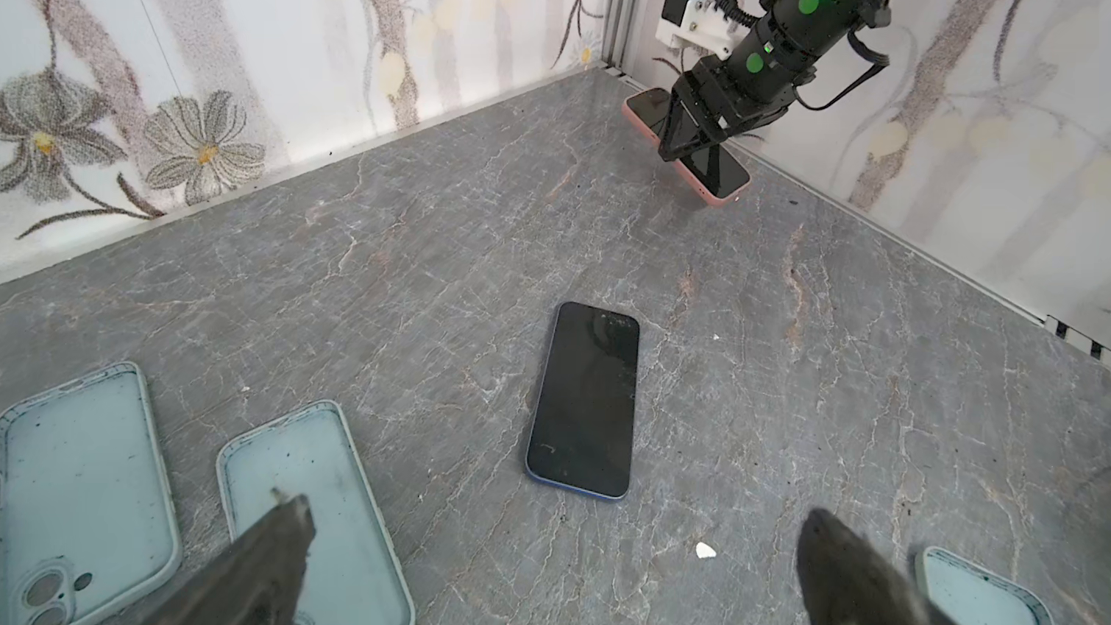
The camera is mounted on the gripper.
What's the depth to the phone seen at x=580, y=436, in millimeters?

Close to 342 millimeters.

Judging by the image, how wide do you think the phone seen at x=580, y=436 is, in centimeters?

7.0 centimeters or so.

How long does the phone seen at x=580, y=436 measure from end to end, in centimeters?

It measures roughly 14.2 centimeters.

